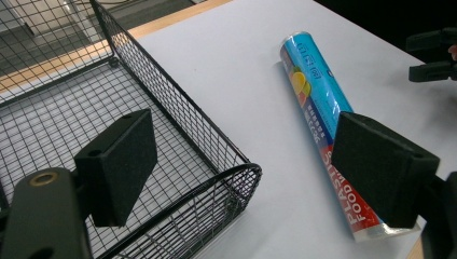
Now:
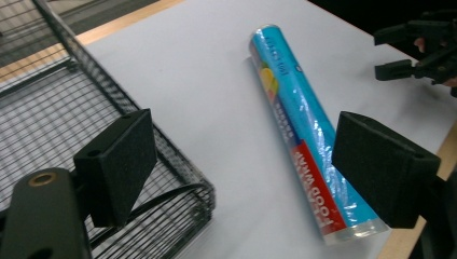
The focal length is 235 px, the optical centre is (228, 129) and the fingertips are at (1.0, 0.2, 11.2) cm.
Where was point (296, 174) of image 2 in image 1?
[327, 173]
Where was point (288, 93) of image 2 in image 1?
[321, 95]
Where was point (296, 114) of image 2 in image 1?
[329, 116]
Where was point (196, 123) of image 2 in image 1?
[228, 120]
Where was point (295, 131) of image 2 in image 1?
[328, 131]
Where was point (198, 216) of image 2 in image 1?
[231, 206]
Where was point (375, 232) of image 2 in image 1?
[408, 230]
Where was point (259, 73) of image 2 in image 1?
[290, 77]
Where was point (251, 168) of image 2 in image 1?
[282, 166]
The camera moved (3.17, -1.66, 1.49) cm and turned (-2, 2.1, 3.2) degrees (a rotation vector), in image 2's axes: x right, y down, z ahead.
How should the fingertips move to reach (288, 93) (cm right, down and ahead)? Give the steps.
Match in image 1: (321, 95)
Lens distortion: small
Without the rotation = (321, 95) rotated by (2, -2.1, -3.2) degrees = (309, 82)
Disparity in x = 309 - 288 = 21 px
Pixels from centre = 309 - 228 = 81 px
Depth = (focal length * move right - pixels from centre * move ahead) / disparity = (235 * 3.17 - 81 * 1.49) / 21 = (744.95 - 120.69) / 21 = 624.26 / 21 = 29.7 cm
Right of the camera = (x - centre x) * depth / focal length = (288 - 228) * 29.7 / 235 = 7.6 cm
Down from the camera = (y - centre y) * depth / focal length = (93 - 129) * 29.7 / 235 = -4.5 cm
Offset = (right, down, depth) - fingertips = (7.6, -4.5, 29.7) - (1.0, 0.2, 11.2) = (6.6, -4.7, 18.5) cm
Between the fingers? no
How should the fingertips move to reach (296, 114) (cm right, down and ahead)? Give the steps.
Match in image 1: (329, 116)
Lens distortion: small
Without the rotation = (329, 116) rotated by (2, -2.1, -3.2) degrees = (318, 103)
Disparity in x = 318 - 296 = 22 px
Pixels from centre = 318 - 228 = 90 px
Depth = (focal length * move right - pixels from centre * move ahead) / disparity = (235 * 3.17 - 90 * 1.49) / 22 = (744.95 - 134.1) / 22 = 610.85 / 22 = 27.8 cm
Right of the camera = (x - centre x) * depth / focal length = (296 - 228) * 27.8 / 235 = 8.0 cm
Down from the camera = (y - centre y) * depth / focal length = (114 - 129) * 27.8 / 235 = -1.8 cm
Offset = (right, down, depth) - fingertips = (8.0, -1.8, 27.8) - (1.0, 0.2, 11.2) = (7.0, -2.0, 16.6) cm
Between the fingers? no
